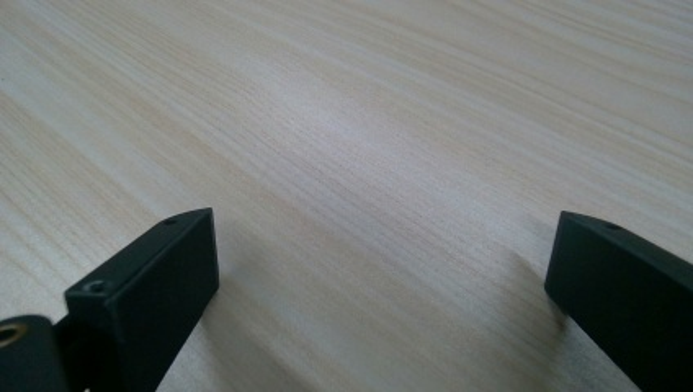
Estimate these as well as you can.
What distance separates the table at column 368, row 123 from the camera?
Answer:
Roughly 12.5 cm.
Camera-to-point at column 134, row 231 range?
Answer:
Roughly 10.7 cm.
How far would I have to move to get from the point at column 445, row 268 to the table at column 368, row 123 in a straight line?
Answer:
Roughly 5.6 cm.
how far apart the point at column 448, row 120 and the point at column 345, row 314
Answer:
Roughly 7.5 cm.
So how far away from us is the point at column 448, row 120 in this picture?
Answer:
Roughly 12.5 cm.
